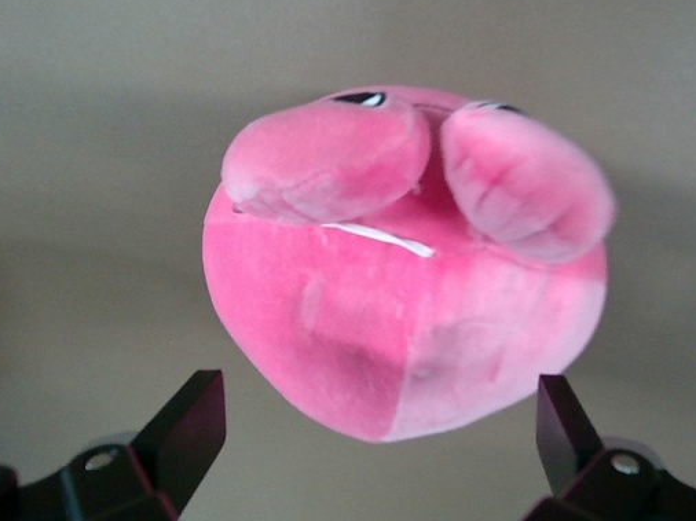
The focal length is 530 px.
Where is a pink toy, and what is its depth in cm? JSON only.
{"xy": [405, 252], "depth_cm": 17.4}
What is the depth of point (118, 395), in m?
0.347
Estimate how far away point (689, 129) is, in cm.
29.7
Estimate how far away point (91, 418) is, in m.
0.352
